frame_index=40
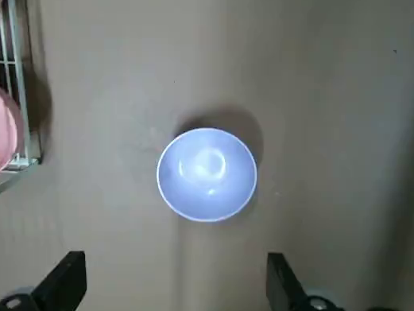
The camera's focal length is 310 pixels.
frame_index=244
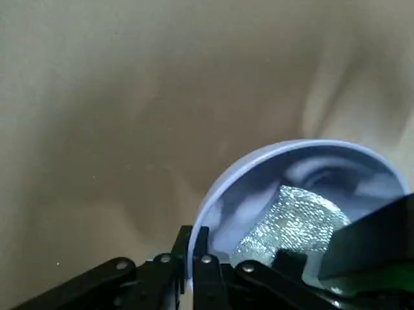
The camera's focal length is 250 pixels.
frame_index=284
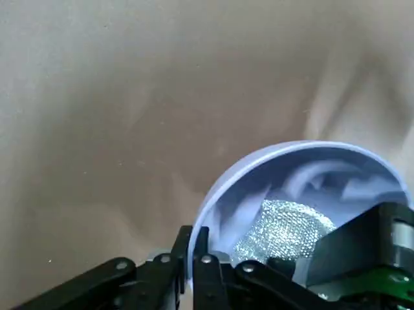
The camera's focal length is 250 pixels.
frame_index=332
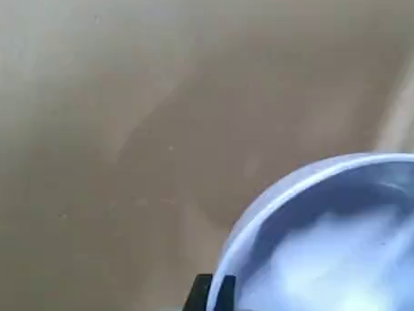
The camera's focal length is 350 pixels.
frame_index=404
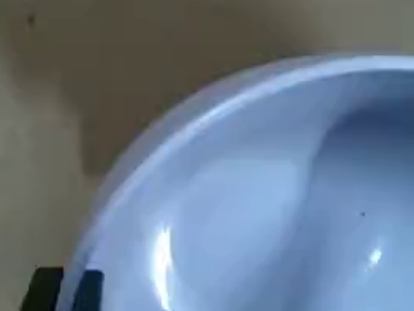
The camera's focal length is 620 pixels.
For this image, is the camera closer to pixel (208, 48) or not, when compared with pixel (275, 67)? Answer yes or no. no
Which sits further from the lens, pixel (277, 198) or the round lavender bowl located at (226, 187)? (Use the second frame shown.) pixel (277, 198)
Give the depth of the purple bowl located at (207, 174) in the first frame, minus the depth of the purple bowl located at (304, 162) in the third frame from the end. 31.5 cm
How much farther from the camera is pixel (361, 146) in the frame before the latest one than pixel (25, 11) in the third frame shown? 4.2 cm
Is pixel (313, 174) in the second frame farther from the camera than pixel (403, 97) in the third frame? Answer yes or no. no
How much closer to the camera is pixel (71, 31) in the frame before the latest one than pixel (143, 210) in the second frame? 2.5 cm
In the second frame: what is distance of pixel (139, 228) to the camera approximately 18.9 cm
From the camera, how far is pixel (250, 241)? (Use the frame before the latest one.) approximately 16.1 cm
